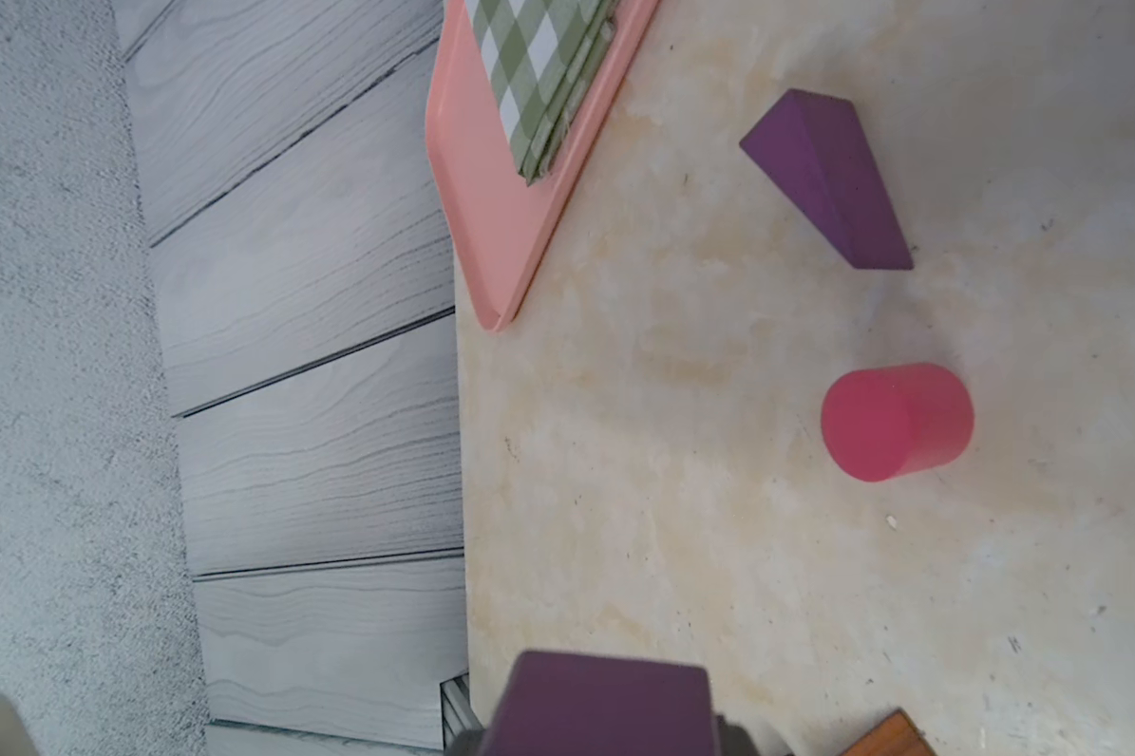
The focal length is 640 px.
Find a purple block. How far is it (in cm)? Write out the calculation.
Position in the image: (810, 149)
Opposite edges: (775, 103), (906, 243)
Span in the image = √((906 − 775)² + (243 − 103)²) = 192 px
Physical span ≈ 5.7 cm
Depth = focal length × physical span ÷ span in the image = 640 × 5.7 ÷ 192 = 19.0 cm
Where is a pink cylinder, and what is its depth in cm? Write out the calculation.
Position in the image: (898, 410)
Opposite edges: (823, 431), (973, 413)
Span in the image = √((973 − 823)² + (431 − 413)²) = 151 px
Physical span ≈ 4.2 cm
Depth = focal length × physical span ÷ span in the image = 640 × 4.2 ÷ 151 = 17.8 cm
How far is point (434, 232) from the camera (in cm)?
57.1
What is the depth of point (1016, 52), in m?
0.168
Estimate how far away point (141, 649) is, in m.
0.536
